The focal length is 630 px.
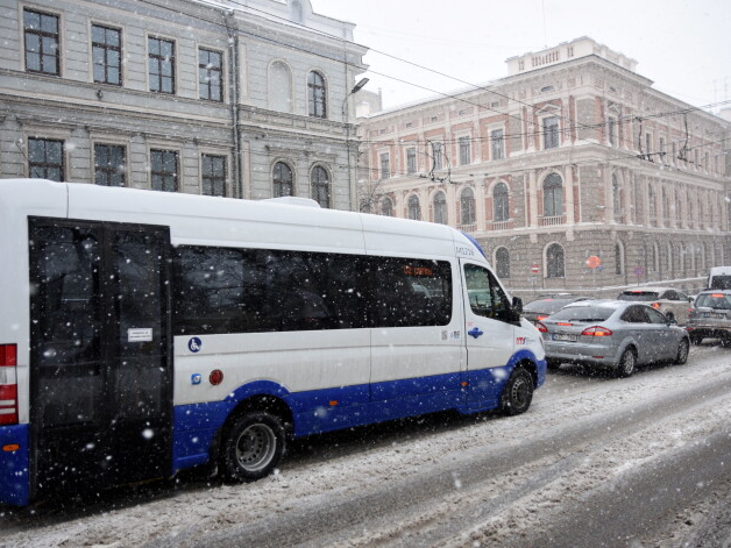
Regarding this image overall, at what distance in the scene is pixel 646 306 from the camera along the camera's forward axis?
13.1 m

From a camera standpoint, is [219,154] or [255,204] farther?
[219,154]

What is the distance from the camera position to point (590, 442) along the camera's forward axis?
720 centimetres

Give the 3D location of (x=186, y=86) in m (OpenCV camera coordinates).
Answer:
(-6.11, -6.40, 21.62)

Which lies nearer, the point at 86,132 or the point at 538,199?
the point at 86,132

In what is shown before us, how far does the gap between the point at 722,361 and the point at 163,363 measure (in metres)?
13.0

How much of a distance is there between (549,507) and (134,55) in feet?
65.1

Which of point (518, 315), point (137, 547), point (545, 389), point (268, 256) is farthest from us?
point (545, 389)

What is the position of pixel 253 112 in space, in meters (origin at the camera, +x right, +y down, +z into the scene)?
(-4.08, -5.87, 22.98)

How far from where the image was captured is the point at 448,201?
49844mm

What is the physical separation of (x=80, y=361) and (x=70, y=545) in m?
1.34

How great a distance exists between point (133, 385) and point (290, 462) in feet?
6.82

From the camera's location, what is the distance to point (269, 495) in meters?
5.55

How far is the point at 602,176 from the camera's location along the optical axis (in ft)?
137

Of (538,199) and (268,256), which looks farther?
(538,199)

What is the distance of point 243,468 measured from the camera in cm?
592

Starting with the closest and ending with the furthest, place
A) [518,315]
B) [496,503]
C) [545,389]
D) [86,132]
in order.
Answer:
[496,503] → [518,315] → [545,389] → [86,132]

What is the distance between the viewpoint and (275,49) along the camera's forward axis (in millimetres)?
23720

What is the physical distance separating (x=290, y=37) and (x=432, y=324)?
19.3 m

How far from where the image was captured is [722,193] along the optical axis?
61.8 m

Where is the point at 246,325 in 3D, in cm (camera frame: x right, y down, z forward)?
(-112, 48, 596)

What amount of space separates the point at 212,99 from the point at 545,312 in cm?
1370

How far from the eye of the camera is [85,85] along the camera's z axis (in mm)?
19312
